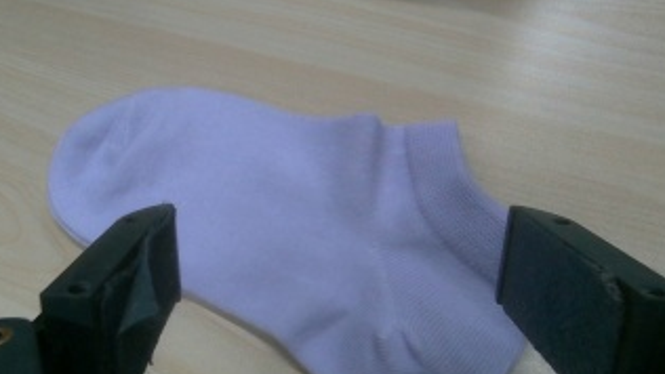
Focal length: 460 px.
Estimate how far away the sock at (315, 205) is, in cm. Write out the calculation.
Actual span ~ 8.6 cm
Endpoints: (244, 321), (371, 116)
Apparent span = sqrt((371 - 244)**2 + (321 - 116)**2) = 241 px
Distance from the camera = focal length * actual span / apparent span = 460 * 8.6 / 241 = 16.4 cm
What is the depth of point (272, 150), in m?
0.179
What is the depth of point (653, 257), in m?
0.137
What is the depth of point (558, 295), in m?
0.079
